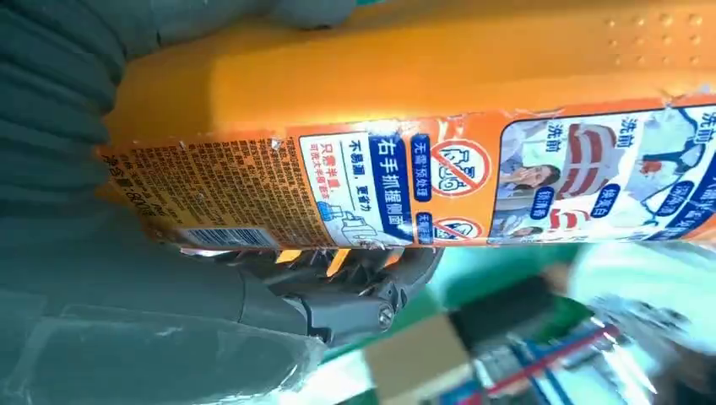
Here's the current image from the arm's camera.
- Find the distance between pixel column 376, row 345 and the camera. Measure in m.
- The camera is 0.820m from pixel column 376, row 345.
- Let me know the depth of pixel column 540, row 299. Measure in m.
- Pixel column 540, row 299 sits about 0.796m away.
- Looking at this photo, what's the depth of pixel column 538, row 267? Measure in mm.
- About 829mm.
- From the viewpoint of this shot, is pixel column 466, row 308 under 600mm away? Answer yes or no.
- No
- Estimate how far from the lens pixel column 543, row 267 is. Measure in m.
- The depth is 0.835m.
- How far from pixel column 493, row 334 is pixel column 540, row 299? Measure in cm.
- Close to 13.1cm.
